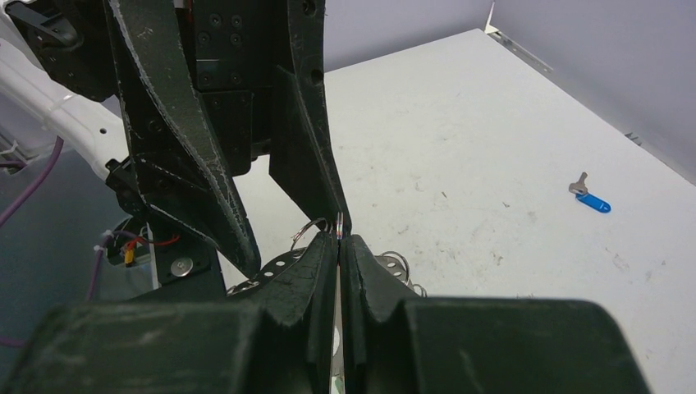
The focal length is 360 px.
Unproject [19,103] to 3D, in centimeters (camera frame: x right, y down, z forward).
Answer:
(-35.8, -10.2, 38.6)

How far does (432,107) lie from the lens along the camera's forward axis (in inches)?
26.80

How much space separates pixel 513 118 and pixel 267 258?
0.501 m

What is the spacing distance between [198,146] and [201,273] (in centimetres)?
39.5

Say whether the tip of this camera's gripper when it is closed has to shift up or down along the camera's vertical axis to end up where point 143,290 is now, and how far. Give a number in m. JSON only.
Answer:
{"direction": "down", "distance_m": 0.108}

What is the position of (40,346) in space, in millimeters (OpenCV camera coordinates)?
(-27, 13, 31)

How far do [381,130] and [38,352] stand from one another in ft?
2.100

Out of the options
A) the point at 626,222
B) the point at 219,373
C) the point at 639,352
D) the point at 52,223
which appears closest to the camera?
the point at 219,373

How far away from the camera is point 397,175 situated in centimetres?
58.1

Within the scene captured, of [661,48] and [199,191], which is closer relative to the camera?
[199,191]

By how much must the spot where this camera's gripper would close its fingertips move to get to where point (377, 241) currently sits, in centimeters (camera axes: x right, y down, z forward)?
(4.9, 4.6, 35.8)

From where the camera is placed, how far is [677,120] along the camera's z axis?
57.0 centimetres

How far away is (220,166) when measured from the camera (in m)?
0.138

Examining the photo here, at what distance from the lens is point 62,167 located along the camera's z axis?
24.57 inches

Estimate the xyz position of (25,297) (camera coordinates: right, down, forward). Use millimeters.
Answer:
(-432, 136, 474)

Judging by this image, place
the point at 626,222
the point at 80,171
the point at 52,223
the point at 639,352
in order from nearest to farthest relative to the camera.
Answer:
the point at 639,352 < the point at 626,222 < the point at 52,223 < the point at 80,171

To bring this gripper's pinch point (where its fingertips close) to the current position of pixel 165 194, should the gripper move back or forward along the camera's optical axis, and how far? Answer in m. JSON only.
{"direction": "forward", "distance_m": 0.022}

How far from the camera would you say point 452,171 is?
583 mm

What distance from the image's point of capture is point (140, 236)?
0.499 metres

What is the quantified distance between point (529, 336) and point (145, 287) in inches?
21.29

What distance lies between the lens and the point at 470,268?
1.557ft

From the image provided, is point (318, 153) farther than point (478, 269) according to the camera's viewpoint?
No

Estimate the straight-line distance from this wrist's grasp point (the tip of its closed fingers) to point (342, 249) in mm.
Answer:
16

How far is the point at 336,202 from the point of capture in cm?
16.1

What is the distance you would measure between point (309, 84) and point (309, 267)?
10.0 centimetres

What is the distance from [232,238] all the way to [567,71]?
81.3cm

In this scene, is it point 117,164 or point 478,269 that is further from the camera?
point 478,269
